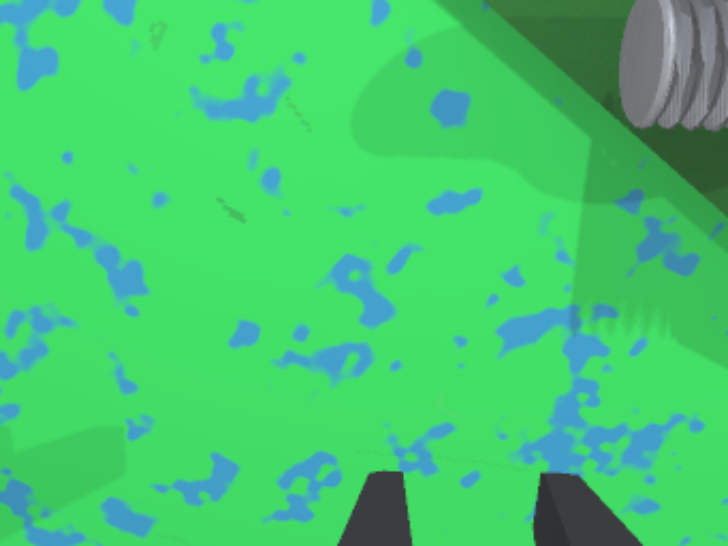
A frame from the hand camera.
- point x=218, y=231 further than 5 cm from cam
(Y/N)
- Y.
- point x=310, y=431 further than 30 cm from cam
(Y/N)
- N.
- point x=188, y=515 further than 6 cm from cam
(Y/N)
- Y.
